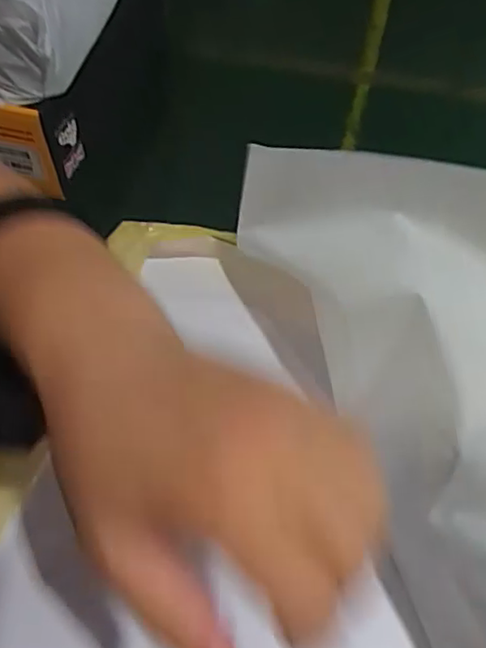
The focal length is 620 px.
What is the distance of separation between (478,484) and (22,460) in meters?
0.259

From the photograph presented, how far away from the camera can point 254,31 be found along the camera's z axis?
4.024ft

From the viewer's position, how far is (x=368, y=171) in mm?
358

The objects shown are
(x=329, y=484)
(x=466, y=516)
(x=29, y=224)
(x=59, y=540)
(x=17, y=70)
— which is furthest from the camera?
(x=17, y=70)

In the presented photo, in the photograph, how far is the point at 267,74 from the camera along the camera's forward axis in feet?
2.645

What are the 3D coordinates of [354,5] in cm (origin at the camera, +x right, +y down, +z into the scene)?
(21.1, -60.0, 113.0)

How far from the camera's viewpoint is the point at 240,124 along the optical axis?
83.6 cm

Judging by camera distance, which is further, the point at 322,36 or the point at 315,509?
the point at 322,36

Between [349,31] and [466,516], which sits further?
[349,31]

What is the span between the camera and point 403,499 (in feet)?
1.012

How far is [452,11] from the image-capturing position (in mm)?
1006

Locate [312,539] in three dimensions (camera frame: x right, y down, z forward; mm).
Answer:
(19, 58, 170)

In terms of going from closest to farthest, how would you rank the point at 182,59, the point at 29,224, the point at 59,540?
the point at 29,224 < the point at 59,540 < the point at 182,59

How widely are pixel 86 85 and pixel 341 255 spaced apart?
58.4cm

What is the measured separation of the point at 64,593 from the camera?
0.350 metres

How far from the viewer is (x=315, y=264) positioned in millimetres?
381

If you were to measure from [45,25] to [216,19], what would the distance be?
2.661ft

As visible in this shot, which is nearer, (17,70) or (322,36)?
(17,70)

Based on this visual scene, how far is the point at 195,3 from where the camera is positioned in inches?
47.07

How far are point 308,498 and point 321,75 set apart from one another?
2.377 feet

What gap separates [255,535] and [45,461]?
24.4 centimetres

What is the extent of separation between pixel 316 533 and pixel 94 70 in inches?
30.50

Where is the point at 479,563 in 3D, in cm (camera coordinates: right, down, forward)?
(10.4, 10.5, 27.5)
